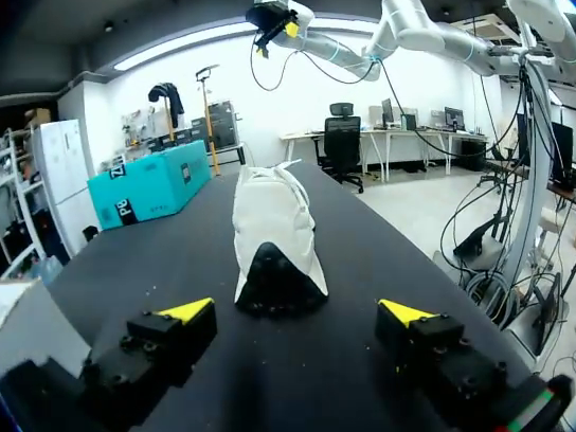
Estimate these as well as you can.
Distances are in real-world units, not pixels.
distance from the point at column 218, row 313 to the point at column 280, row 399 is roughly 11.0 centimetres
distance from the point at column 342, row 167 to the point at column 269, row 392 is roughly 278.5 centimetres
distance from the point at column 292, row 313 to the point at column 240, row 238 is roughly 8.4 centimetres
In camera coordinates, the point at column 292, row 313 has a depth of 19.3 centimetres.
